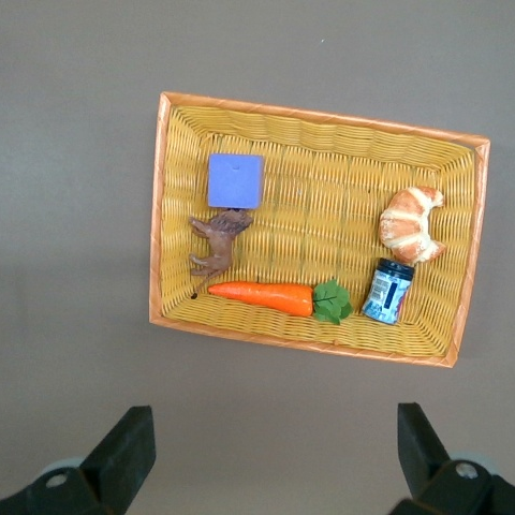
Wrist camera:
**Question:** Set down on a tray, which would leave more free space on it, the yellow tray @ 162,214 or the purple cube @ 233,178?
**Answer:** the purple cube

**Question:** Suppose a gap were cut just big enough for the purple cube @ 233,178 to drop through. Could the yellow tray @ 162,214 be dropped through it?
**Answer:** no

